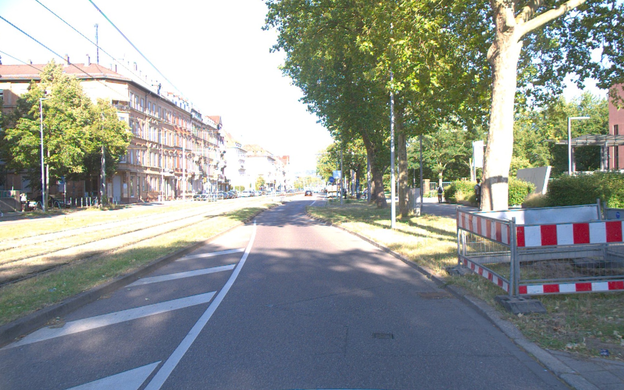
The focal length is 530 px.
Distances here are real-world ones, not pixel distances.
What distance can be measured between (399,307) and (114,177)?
68574mm

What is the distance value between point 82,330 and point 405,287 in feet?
16.6

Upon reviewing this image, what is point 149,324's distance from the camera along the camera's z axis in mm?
6492

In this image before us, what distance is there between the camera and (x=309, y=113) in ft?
127

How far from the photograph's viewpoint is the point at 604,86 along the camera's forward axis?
17066mm

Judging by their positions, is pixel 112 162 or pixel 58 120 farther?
pixel 112 162

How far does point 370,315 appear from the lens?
6.83 meters

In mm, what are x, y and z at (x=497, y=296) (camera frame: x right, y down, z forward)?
(2569, 1332, 7362)

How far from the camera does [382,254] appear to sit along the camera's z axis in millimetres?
13928

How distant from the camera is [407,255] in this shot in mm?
12616

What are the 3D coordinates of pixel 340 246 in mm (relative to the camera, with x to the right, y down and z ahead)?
(879, 1507, 16314)

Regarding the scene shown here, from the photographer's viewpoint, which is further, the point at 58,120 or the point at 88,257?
the point at 58,120

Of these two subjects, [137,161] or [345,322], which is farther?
[137,161]

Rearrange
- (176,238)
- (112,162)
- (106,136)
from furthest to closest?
1. (112,162)
2. (106,136)
3. (176,238)

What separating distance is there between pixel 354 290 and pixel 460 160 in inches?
2813

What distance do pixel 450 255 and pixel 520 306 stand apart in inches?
186

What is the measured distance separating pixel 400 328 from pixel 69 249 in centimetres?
1188

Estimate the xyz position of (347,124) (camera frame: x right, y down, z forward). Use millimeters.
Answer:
(2323, -4396, 34904)

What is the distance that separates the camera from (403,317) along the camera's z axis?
22.1 feet

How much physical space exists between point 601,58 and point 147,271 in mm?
14727

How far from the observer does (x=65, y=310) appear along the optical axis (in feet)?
22.1

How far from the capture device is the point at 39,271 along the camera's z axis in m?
10.7

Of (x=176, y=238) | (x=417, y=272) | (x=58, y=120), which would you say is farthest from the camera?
(x=58, y=120)
